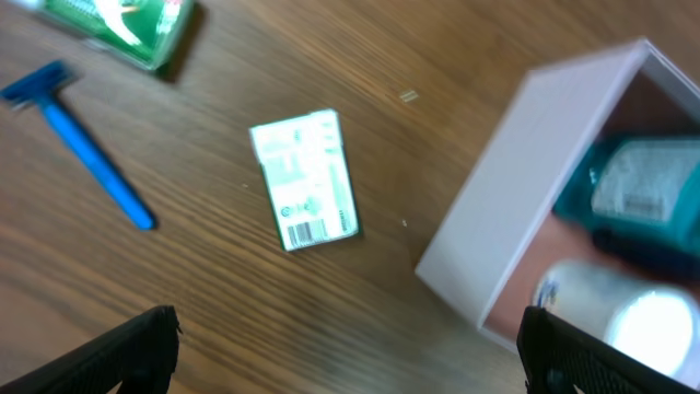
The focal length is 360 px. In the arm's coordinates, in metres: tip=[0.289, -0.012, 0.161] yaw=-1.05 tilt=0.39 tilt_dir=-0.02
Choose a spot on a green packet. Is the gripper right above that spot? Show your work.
Green packet: at (298, 142)
Spot straight below the gripper: (304, 220)
Gap right in the picture ≈ -0.004 m
Gap up in the picture ≈ 0.051 m
Picture right, in the arm's axes = (cos(yaw), sin(yaw)) = (cos(-1.05), sin(-1.05)) = (0.498, -0.867)
Picture up, in the arm's axes = (-sin(yaw), cos(yaw)) = (0.867, 0.498)
Move = gap right · picture right + gap up · picture up = -0.004 · (0.498, -0.867) + 0.051 · (0.867, 0.498) = (0.042, 0.029) m
Goal = tip + move = (0.289, -0.012) + (0.042, 0.029) = (0.331, 0.017) m
Length of the move = √(0.042² + 0.029²) = 0.051 m
Lined up (within 0.02 m)? 0.051 ≥ 0.02, so no
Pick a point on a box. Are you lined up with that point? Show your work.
Box: at (479, 242)
Spot straight below the gripper: (304, 220)
Gap right in the picture ≈ 0.113 m
Gap up in the picture ≈ -0.013 m
Picture right, in the arm's axes = (cos(yaw), sin(yaw)) = (cos(-1.05), sin(-1.05)) = (0.498, -0.867)
Picture up, in the arm's axes = (-sin(yaw), cos(yaw)) = (0.867, 0.498)
Move = gap right · picture right + gap up · picture up = 0.113 · (0.498, -0.867) + (-0.013) · (0.867, 0.498) = (0.045, -0.104) m
Goal = tip + move = (0.289, -0.012) + (0.045, -0.104) = (0.334, -0.116) m
Length of the move = √(0.045² + (-0.104)²) = 0.113 m
Lined up (within 0.02 m)? 0.113 ≥ 0.02, so no
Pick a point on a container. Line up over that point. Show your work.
Container: at (638, 313)
Spot straight below the gripper: (304, 220)
Gap right in the picture ≈ 0.225 m
Gap up in the picture ≈ -0.062 m
Picture right, in the arm's axes = (cos(yaw), sin(yaw)) = (cos(-1.05), sin(-1.05)) = (0.498, -0.867)
Picture up, in the arm's axes = (-sin(yaw), cos(yaw)) = (0.867, 0.498)
Move = gap right · picture right + gap up · picture up = 0.225 · (0.498, -0.867) + (-0.062) · (0.867, 0.498) = (0.058, -0.226) m
Goal = tip + move = (0.289, -0.012) + (0.058, -0.226) = (0.347, -0.238) m
Length of the move = √(0.058² + (-0.226)²) = 0.233 m
Lined up before moving (within 0.02 m)? 0.233 ≥ 0.02, so no
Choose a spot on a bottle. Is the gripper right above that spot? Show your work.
Bottle: at (630, 195)
Spot straight below the gripper: (304, 220)
Gap right in the picture ≈ 0.221 m
Gap up in the picture ≈ 0.019 m
Picture right, in the arm's axes = (cos(yaw), sin(yaw)) = (cos(-1.05), sin(-1.05)) = (0.498, -0.867)
Picture up, in the arm's axes = (-sin(yaw), cos(yaw)) = (0.867, 0.498)
Move = gap right · picture right + gap up · picture up = 0.221 · (0.498, -0.867) + 0.019 · (0.867, 0.498) = (0.127, -0.182) m
Goal = tip + move = (0.289, -0.012) + (0.127, -0.182) = (0.416, -0.194) m
Length of the move = √(0.127² + (-0.182)²) = 0.222 m
Lined up (within 0.02 m)? 0.222 ≥ 0.02, so no
